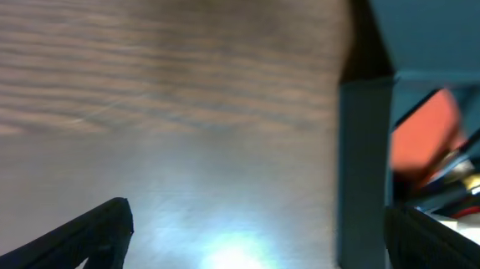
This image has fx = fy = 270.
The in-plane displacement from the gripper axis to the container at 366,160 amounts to 8.5 centimeters right and 5.1 centimeters down.
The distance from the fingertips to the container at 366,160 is 14.5 centimeters.
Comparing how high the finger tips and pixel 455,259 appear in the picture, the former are higher.
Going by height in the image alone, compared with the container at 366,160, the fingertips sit lower.
